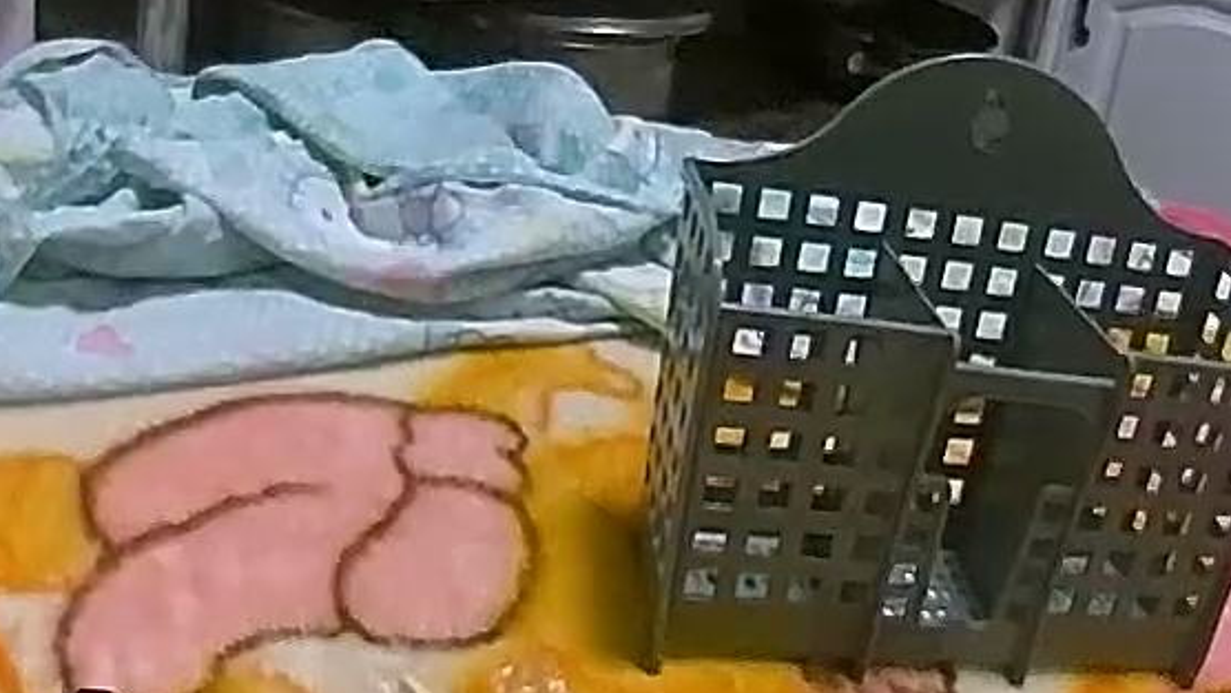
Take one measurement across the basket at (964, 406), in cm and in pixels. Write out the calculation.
Real span ≈ 17.6 cm
Edges: (976, 666), (995, 55)
Apparent span = √((995 − 976)² + (666 − 55)²) = 611 px
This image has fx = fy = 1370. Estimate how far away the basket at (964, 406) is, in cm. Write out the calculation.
Distance = focal length × real span ÷ apparent span = 1370 × 17.6 ÷ 611 = 39.5 cm
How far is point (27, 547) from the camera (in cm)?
35.3
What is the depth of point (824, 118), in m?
1.428
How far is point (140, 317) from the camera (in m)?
0.475
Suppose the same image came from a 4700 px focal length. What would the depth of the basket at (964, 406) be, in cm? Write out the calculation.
Distance = focal length × real span ÷ apparent span = 4700 × 17.6 ÷ 611 = 135.4 cm
